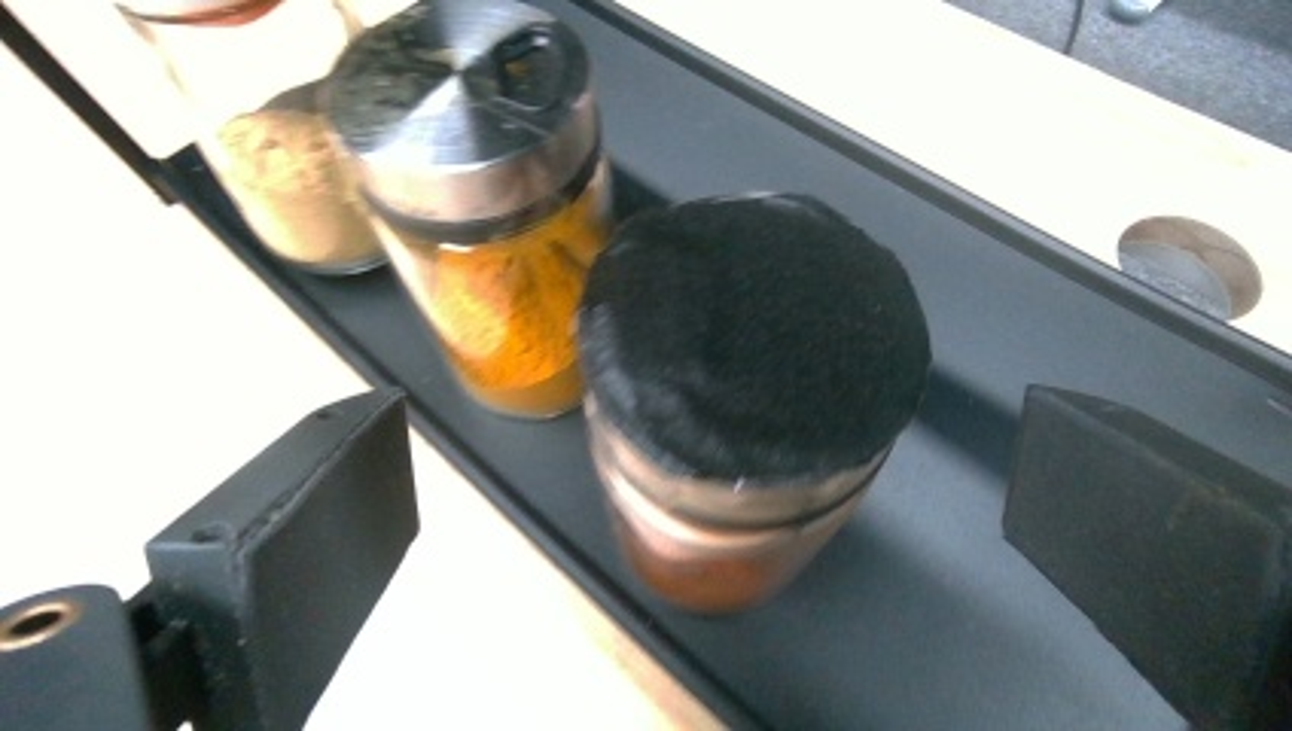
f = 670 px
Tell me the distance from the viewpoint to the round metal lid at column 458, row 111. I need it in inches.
Approximately 4.8 in.
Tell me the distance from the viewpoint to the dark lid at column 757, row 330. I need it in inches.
Approximately 3.9 in.
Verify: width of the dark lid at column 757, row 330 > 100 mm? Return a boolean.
false
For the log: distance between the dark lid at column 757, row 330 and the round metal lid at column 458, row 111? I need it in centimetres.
I'd say 6.9 cm.
